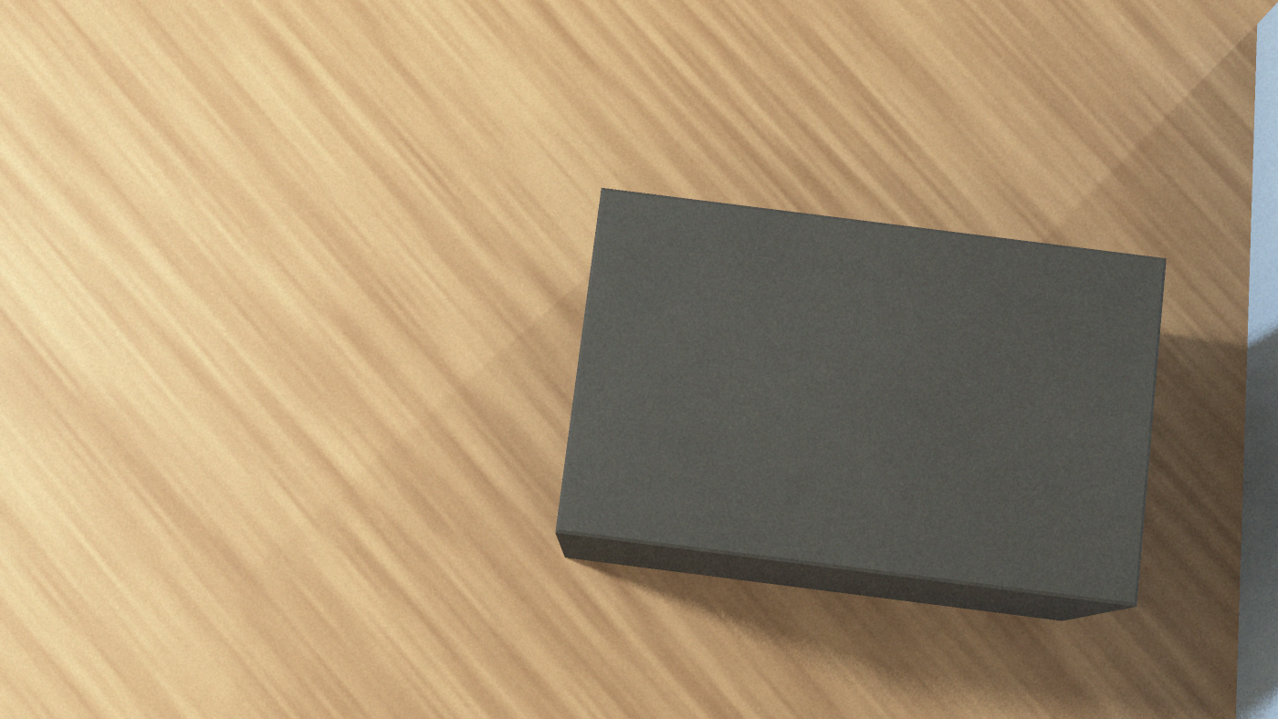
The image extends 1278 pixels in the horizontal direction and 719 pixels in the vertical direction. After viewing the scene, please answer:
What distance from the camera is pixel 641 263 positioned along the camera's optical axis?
49.0 cm

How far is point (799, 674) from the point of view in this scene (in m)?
0.56

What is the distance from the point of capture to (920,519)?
480 millimetres

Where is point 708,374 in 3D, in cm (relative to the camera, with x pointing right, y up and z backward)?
(1.7, -0.4, -48.5)

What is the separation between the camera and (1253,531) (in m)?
0.55

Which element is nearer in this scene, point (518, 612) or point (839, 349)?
point (839, 349)

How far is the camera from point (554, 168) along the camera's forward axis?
580mm

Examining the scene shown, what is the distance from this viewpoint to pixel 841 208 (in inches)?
22.78

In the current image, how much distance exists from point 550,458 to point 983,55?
169mm

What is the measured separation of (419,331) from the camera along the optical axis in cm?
57.2

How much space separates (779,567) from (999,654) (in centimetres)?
9.4

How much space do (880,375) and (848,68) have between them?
0.13 meters

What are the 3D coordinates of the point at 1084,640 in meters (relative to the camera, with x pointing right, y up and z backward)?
(0.122, -0.077, -0.559)

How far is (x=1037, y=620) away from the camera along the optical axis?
1.837ft

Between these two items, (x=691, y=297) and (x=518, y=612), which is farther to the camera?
(x=518, y=612)

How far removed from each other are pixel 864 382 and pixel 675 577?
0.10 m

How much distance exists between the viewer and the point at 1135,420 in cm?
48.4

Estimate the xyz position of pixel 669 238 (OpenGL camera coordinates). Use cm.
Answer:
(0.7, 2.9, -49.1)

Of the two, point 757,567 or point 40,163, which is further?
point 40,163

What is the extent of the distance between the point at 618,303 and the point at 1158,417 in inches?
6.79
